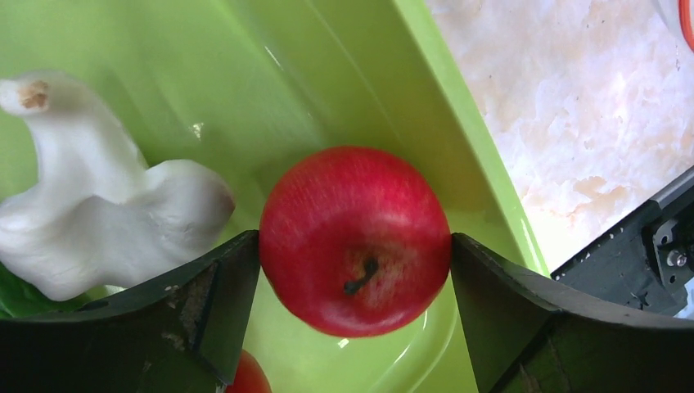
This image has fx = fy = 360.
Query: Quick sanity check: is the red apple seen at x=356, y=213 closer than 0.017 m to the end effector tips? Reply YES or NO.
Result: NO
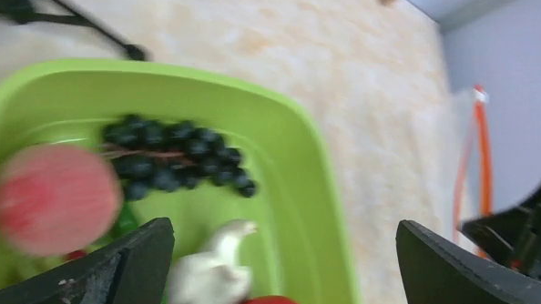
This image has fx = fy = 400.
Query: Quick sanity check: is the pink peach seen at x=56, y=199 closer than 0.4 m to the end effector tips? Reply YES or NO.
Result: YES
